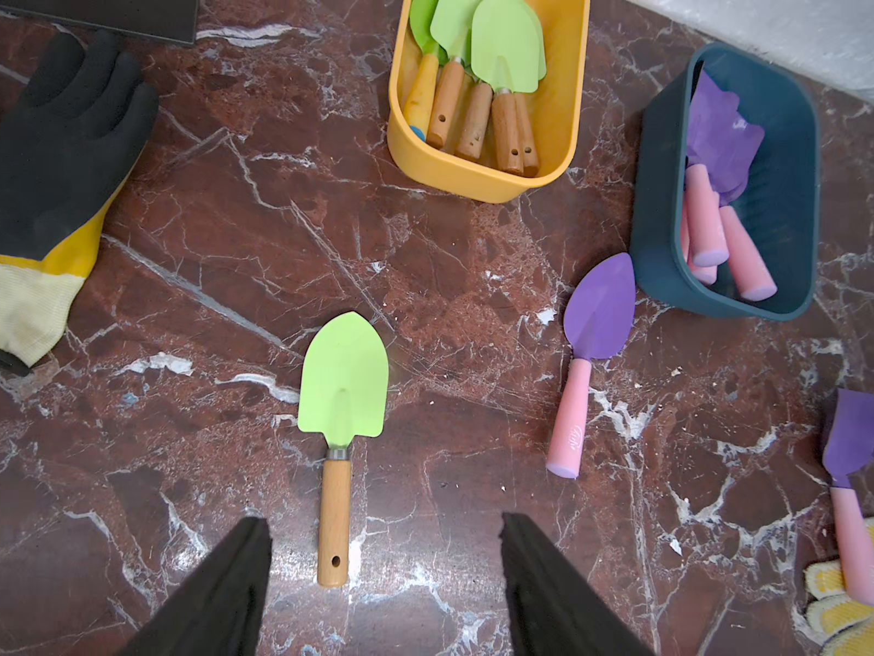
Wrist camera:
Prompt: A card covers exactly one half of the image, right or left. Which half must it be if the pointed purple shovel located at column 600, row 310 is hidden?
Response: right

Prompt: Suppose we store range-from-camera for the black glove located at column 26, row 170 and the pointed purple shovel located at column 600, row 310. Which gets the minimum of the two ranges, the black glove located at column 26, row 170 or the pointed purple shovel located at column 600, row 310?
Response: the black glove

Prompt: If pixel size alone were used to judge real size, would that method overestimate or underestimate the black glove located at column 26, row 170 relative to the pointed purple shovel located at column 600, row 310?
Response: overestimate

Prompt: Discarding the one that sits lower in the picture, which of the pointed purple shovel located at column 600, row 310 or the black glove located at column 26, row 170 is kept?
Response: the black glove

